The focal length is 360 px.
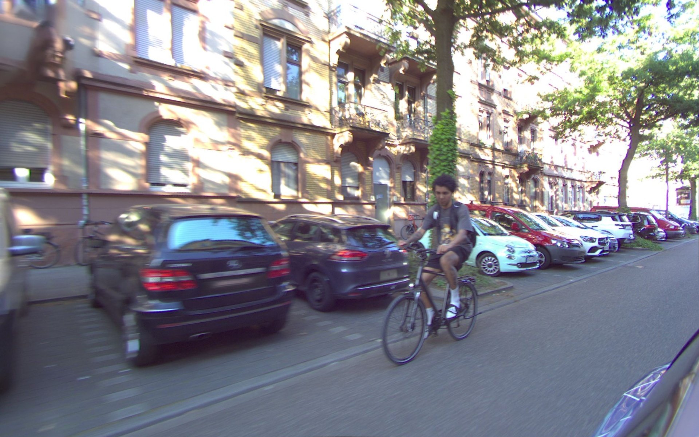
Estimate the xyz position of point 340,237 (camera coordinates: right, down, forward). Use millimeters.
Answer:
(-71, 346, 5634)

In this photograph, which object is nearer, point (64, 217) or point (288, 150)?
point (64, 217)

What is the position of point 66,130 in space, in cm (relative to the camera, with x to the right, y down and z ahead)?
(-705, -204, 913)

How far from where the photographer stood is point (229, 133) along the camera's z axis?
11.8 meters

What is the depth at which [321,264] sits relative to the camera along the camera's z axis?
5.64 meters

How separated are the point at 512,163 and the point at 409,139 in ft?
38.6

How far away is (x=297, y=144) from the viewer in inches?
531

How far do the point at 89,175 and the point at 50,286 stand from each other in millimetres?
3759

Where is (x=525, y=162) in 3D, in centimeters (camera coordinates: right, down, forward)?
(1236, -339, 2470)

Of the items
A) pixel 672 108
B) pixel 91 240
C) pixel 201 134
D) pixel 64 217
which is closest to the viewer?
pixel 91 240

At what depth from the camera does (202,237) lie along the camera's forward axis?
3756 mm

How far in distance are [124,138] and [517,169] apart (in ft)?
78.0

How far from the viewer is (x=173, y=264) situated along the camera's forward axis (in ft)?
11.4

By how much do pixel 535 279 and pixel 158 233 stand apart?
8070mm

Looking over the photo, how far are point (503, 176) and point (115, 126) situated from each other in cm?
2163

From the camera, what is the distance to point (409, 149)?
1660 cm

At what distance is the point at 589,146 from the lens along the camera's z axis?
35072 mm

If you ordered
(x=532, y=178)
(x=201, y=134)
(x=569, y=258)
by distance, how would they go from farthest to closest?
(x=532, y=178)
(x=201, y=134)
(x=569, y=258)

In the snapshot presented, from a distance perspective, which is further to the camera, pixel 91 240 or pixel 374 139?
pixel 374 139

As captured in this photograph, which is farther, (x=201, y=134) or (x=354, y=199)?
(x=354, y=199)

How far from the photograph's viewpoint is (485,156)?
2193 cm

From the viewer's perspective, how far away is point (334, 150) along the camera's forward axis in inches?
577

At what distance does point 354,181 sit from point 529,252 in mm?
8151
